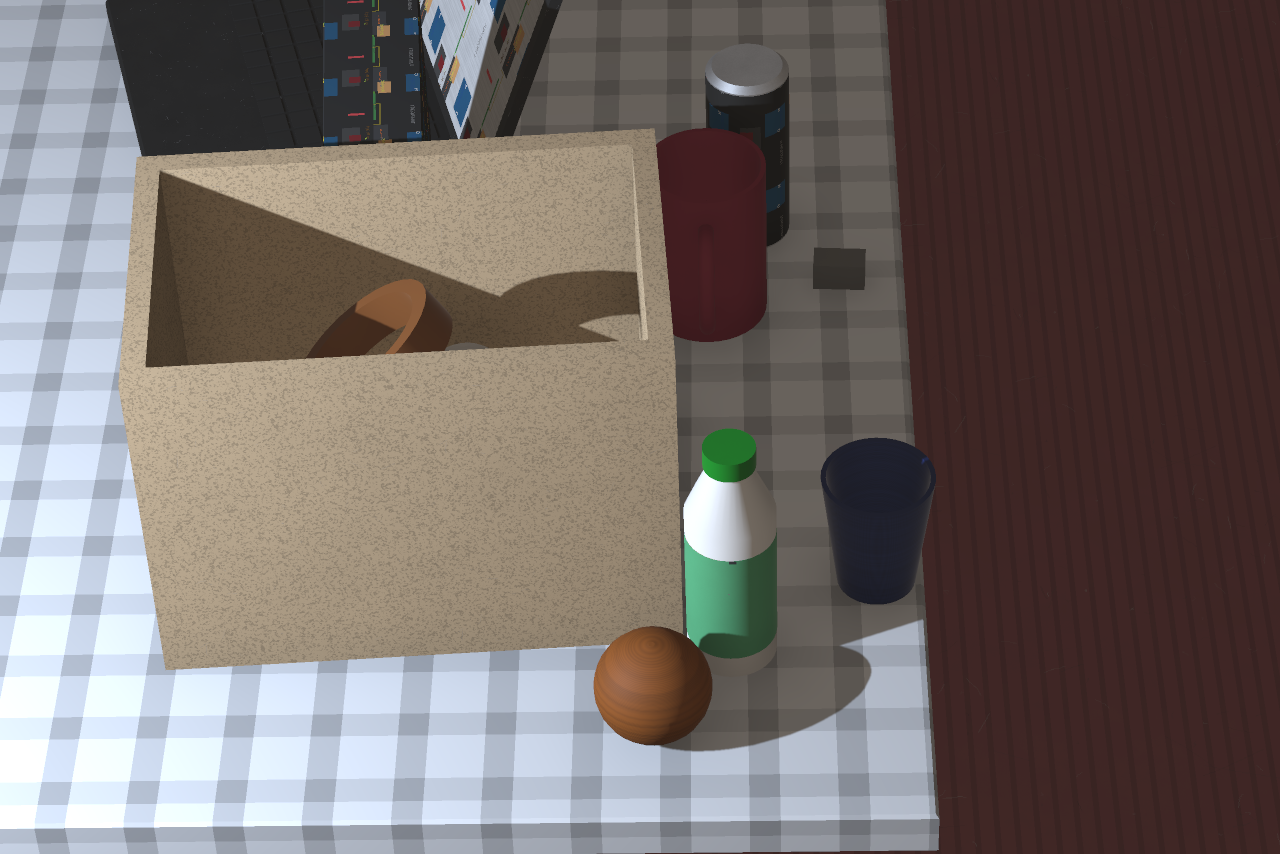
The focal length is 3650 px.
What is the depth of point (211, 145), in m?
2.46
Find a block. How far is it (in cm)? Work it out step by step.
Pixel: (839, 268)
Edge pixels: (813, 269), (864, 269)
Span in the image = 864 − 813 = 51 px
True span ≈ 3.3 cm
Depth = focal length × true span / span in the image = 3650 × 3.3 / 51 = 236.2 cm
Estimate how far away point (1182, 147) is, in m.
3.44
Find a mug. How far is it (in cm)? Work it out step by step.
Pixel: (714, 232)
Edge pixels: (708, 128), (727, 339)
Span in the image = √((727 − 708)² + (339 − 128)²) = 212 px
True span ≈ 13.4 cm
Depth = focal length × true span / span in the image = 3650 × 13.4 / 212 = 230.7 cm
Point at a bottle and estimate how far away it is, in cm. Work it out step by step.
Pixel: (731, 558)
Edge pixels: (685, 552), (776, 552)
Span in the image = 776 − 685 = 91 px
True span ≈ 5.1 cm
Depth = focal length × true span / span in the image = 3650 × 5.1 / 91 = 204.6 cm
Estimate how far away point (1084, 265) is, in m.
3.31
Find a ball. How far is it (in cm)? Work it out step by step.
Pixel: (653, 685)
Edge pixels: (626, 633), (679, 738)
Span in the image = √((679 − 626)² + (738 − 633)²) = 118 px
True span ≈ 6.5 cm
Depth = focal length × true span / span in the image = 3650 × 6.5 / 118 = 201.1 cm
